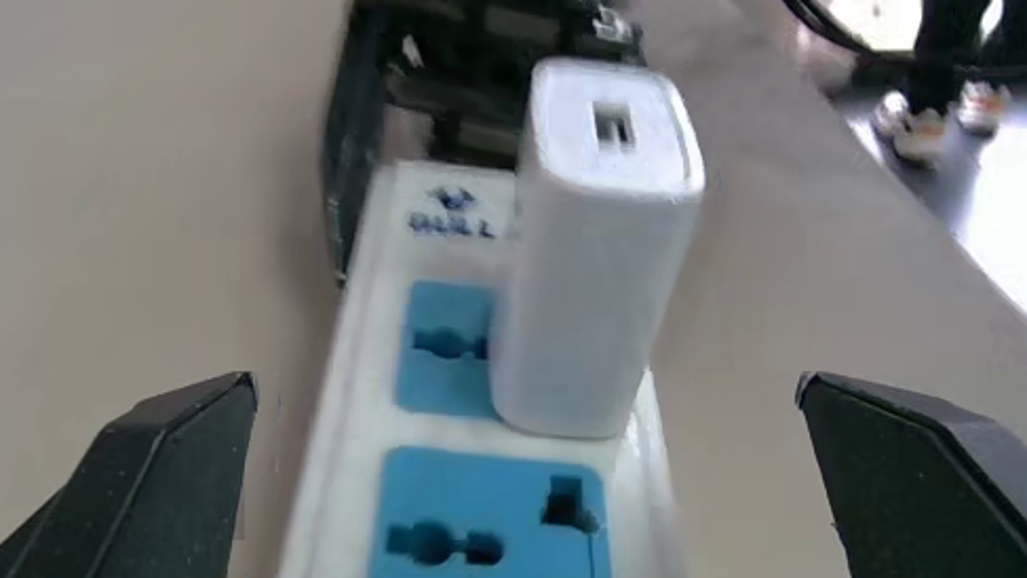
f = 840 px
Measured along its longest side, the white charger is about 5.8 centimetres.
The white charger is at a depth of 11.0 centimetres.
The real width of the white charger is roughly 2.4 centimetres.
